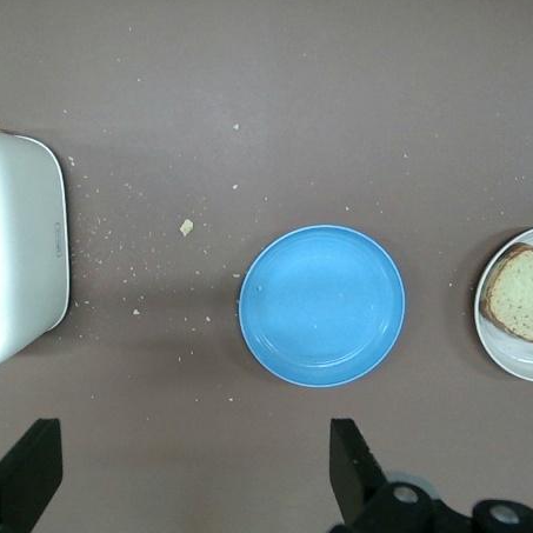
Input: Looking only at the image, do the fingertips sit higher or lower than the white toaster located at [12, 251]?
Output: lower
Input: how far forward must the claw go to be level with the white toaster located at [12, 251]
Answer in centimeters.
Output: 24.1cm
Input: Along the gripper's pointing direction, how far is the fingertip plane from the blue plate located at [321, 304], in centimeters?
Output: 39.5cm
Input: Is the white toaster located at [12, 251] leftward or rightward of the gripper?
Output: left
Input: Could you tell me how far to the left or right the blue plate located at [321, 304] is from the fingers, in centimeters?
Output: 12.7cm right
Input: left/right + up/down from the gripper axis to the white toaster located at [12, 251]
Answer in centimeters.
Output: 17.9cm left; 4.5cm up
